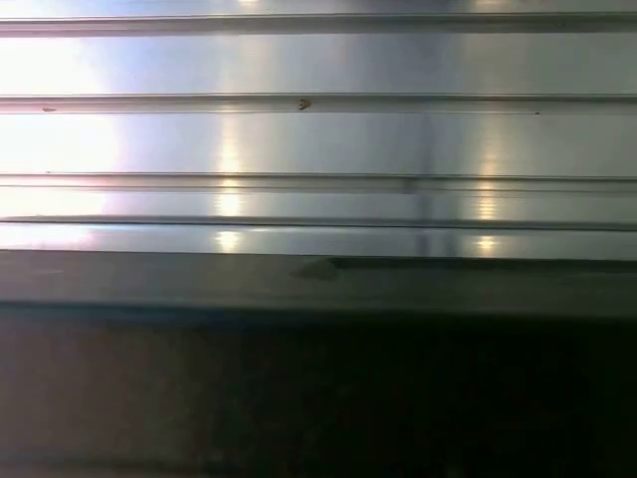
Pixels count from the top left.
(1) Depth of point (517, 29) from the viewer?
[A] 10.3 cm
[B] 5.3 cm
[C] 2.7 cm
[D] 20.2 cm
Solution: D
(2) distance camera point (562, 214)
[A] 33.4 cm
[B] 49.7 cm
[C] 22.4 cm
Solution: C
(3) What is the depth value of point (338, 170)?
[A] 59.0 cm
[B] 36.6 cm
[C] 95.2 cm
[D] 22.7 cm
Solution: D
